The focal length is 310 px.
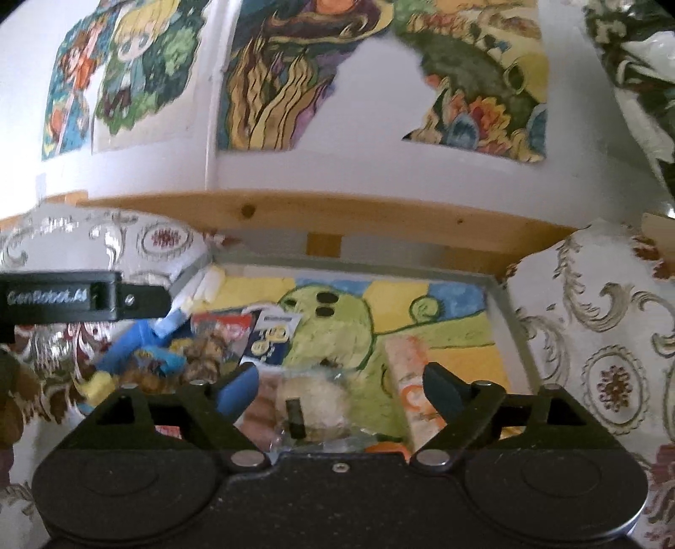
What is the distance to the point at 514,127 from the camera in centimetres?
39.4

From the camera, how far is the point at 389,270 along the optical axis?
0.366m

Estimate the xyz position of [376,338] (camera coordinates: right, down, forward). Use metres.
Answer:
(0.034, 0.046, 0.302)

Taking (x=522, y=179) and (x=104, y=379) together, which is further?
(x=522, y=179)

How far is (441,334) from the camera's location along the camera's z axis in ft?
1.002

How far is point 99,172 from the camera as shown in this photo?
1.521 feet

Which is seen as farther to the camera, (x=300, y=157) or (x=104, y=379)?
(x=300, y=157)

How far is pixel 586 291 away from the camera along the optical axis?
0.255 meters

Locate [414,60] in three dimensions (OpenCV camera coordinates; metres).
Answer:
(0.110, -0.349, 0.375)

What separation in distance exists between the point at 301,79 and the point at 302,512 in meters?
0.509

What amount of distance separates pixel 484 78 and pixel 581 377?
17.21 inches

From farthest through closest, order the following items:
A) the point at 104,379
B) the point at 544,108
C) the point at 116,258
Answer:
the point at 544,108 > the point at 116,258 > the point at 104,379

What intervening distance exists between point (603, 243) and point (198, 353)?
1.405ft

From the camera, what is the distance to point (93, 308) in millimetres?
109

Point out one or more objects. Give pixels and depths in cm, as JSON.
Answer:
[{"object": "grey metal tray", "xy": [359, 268], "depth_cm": 37.1}, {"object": "orange-and-white packet", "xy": [407, 388], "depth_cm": 21.1}]

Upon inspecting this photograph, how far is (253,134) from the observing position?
43.4cm

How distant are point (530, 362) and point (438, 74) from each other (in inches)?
16.43

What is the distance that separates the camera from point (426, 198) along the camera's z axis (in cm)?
44.7
